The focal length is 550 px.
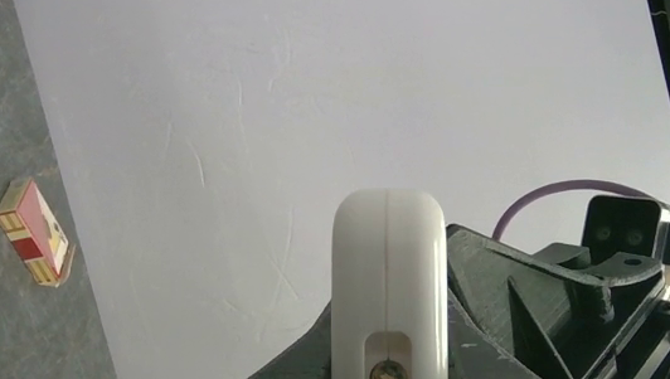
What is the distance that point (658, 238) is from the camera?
0.847ft

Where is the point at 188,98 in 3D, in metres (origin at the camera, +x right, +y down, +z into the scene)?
(-0.201, -0.125, 0.800)

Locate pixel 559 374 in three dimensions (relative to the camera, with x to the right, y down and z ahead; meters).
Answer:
(0.082, 0.068, 0.187)

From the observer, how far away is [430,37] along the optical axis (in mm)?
830

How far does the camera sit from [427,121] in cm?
82.4

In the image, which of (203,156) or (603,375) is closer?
(603,375)

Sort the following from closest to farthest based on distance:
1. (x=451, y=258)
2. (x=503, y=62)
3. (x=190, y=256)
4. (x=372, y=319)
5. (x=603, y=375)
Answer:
1. (x=372, y=319)
2. (x=451, y=258)
3. (x=603, y=375)
4. (x=190, y=256)
5. (x=503, y=62)

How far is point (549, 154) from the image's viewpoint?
32.83 inches

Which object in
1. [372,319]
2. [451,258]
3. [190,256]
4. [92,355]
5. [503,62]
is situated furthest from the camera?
[503,62]

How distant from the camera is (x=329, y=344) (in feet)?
0.324

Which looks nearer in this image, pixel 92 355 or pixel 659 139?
pixel 92 355

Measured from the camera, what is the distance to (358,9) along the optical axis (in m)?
0.825

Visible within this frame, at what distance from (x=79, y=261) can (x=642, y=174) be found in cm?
84.4

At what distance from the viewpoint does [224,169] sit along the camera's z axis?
31.41 inches

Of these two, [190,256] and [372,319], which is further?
[190,256]

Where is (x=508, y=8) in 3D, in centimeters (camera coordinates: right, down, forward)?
(27.1, -28.2, 84.1)

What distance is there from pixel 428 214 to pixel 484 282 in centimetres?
11.6

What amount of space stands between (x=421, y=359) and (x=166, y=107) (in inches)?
30.58

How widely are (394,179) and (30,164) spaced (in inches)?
18.07

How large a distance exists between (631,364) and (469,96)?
0.662 meters

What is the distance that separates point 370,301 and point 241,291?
741 mm

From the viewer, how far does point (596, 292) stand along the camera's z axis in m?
0.206

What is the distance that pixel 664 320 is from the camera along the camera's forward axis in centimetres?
21.7
